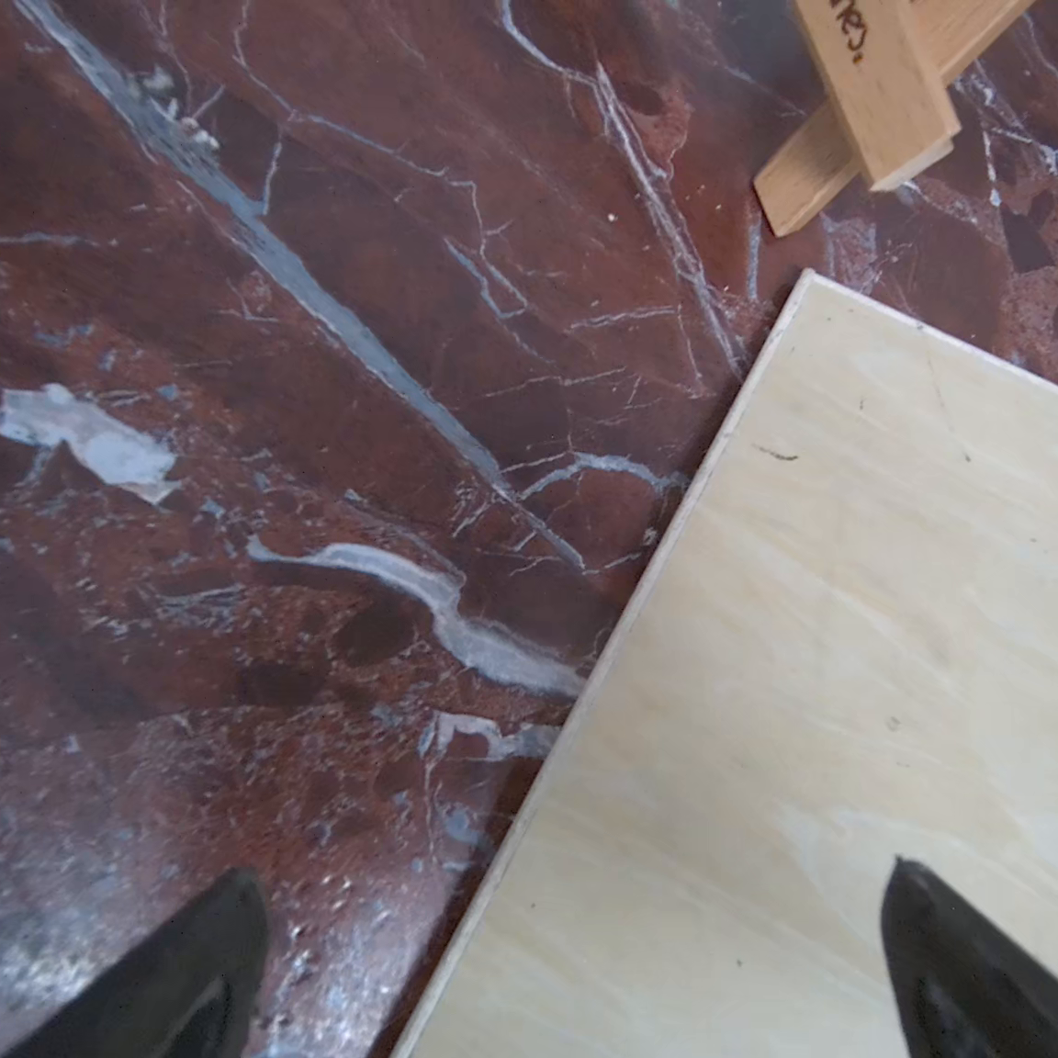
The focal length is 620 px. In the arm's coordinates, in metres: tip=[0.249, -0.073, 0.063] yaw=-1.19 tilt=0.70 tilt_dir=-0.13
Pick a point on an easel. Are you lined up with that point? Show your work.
Easel: pixel (889, 48)
Where the gripper would land if lowered straight down: (481, 807)
Gap right in the picture ≈ 0.076 m
Gap up in the picture ≈ 0.161 m
Picture right, in the arm's axes = (cos(yaw), sin(yaw)) = (cos(-1.19), sin(-1.19)) = (0.372, -0.928)
Picture up, in the arm's axes = (-sin(yaw), cos(yaw)) = (0.928, 0.372)
Move = gap right * picture right + gap up * picture up = 0.076 * (0.372, -0.928) + 0.161 * (0.928, 0.372) = (0.178, -0.011) m
Target = tip + move = (0.249, -0.073) + (0.178, -0.011) = (0.427, -0.084) m
Distance to move = sqrt(0.178^2 + (-0.011)^2) = 0.178 m
Lined up (within 0.02 m)? 0.178 >= 0.02, so no
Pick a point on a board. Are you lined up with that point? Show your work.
Board: pixel (993, 645)
Where the gripper would land if lowered straight down: (481, 807)
Gap right in the picture ≈ 0.161 m
Gap up in the picture ≈ 0.034 m
Picture right, in the arm's axes = (cos(yaw), sin(yaw)) = (cos(-1.19), sin(-1.19)) = (0.372, -0.928)
Picture up, in the arm's axes = (-sin(yaw), cos(yaw)) = (0.928, 0.372)
Move = gap right * picture right + gap up * picture up = 0.161 * (0.372, -0.928) + 0.034 * (0.928, 0.372) = (0.091, -0.137) m
Target = tip + move = (0.249, -0.073) + (0.091, -0.137) = (0.340, -0.210) m
Distance to move = sqrt(0.091^2 + (-0.137)^2) = 0.164 m
Lined up (within 0.02 m)? 0.164 >= 0.02, so no
